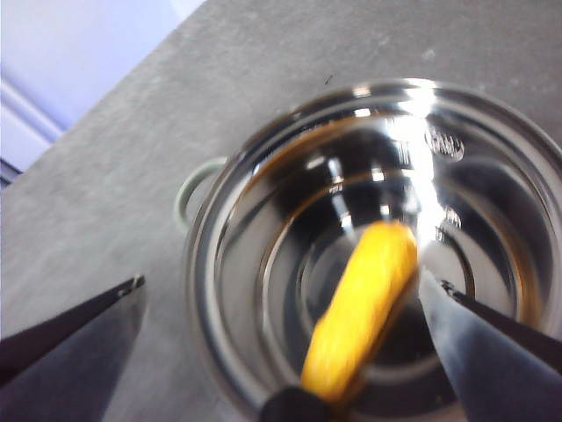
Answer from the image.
Prompt: Robot, is the steamer under 4 inches from your finger tips?
Response: no

Prompt: Would a move to the left bring the gripper in line with the corn?
Response: no

Prompt: which way in the cam pic up or down so the jaws face the corn
Response: down

Prompt: Estimate how much forward motion is left before the fingertips come level with the corn. Report lengths in inches.
Response: 4.1 inches

